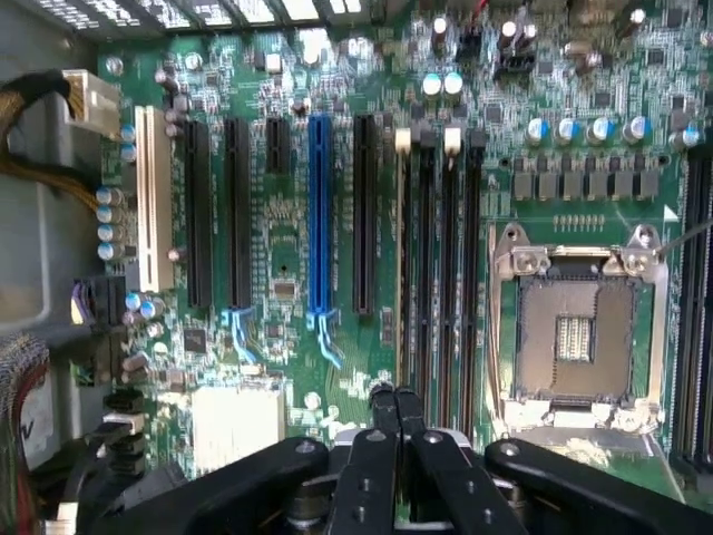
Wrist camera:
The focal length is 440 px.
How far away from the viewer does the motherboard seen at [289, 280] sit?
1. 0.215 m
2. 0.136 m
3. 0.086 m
1.

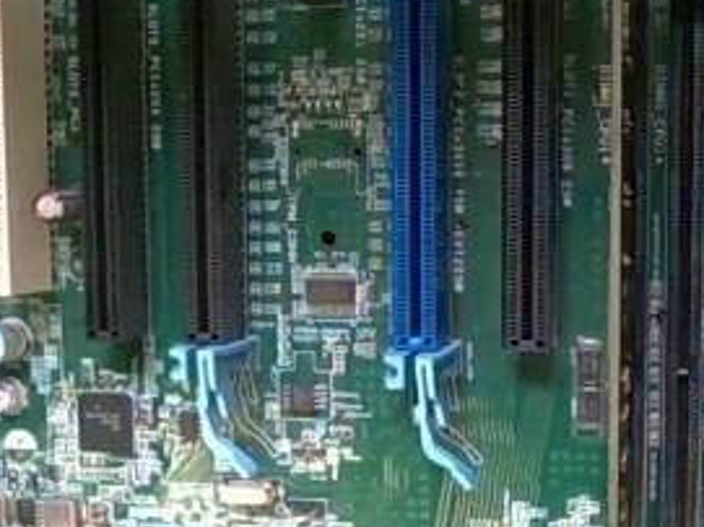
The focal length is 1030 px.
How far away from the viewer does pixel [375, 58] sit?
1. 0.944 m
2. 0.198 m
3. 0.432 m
2.

